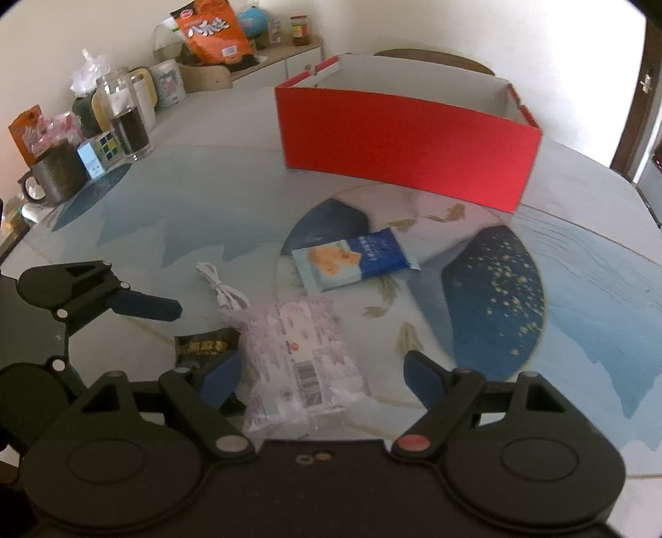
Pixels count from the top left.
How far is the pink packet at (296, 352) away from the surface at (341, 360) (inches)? 1.0 inches
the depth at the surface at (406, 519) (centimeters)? 3.7 centimeters
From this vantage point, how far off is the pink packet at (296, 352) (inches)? 6.6 inches
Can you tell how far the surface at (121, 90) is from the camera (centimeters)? 35.2 centimeters
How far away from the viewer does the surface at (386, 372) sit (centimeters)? 19.7 centimeters
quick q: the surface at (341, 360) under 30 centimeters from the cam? Yes
